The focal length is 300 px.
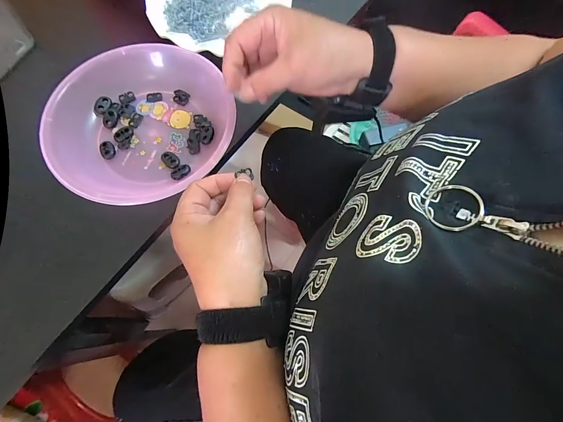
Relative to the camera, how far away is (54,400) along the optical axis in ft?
1.737

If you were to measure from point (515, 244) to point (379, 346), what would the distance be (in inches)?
3.24

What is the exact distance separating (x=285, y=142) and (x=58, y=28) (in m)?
0.525

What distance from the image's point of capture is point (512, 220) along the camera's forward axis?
5.95 inches

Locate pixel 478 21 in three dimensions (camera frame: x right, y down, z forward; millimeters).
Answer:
(484, -466, 733)

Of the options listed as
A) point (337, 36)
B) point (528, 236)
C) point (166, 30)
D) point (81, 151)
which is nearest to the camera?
point (528, 236)

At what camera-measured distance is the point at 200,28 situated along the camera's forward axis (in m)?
0.384

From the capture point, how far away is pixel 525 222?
5.82 inches

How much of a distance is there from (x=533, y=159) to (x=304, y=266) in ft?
0.751

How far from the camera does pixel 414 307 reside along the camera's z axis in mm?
147

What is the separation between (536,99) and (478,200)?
0.241 feet

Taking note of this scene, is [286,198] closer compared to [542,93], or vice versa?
[542,93]

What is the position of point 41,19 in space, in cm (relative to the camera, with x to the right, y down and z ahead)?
(-47.3, -37.9, 58.9)

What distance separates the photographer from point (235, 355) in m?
0.190

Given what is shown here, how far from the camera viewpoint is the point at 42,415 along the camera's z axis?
50.2 cm

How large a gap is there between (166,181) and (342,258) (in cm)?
22.0

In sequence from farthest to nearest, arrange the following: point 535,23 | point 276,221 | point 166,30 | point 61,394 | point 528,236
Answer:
point 276,221, point 535,23, point 61,394, point 166,30, point 528,236

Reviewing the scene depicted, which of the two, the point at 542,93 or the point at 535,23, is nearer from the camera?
the point at 542,93

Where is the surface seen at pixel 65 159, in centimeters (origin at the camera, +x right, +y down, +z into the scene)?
(-21.9, -5.2, 30.2)

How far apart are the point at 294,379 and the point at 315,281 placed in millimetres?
62

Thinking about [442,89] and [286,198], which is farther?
[286,198]

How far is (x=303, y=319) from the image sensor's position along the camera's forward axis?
0.199m

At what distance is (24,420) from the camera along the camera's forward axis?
481 millimetres
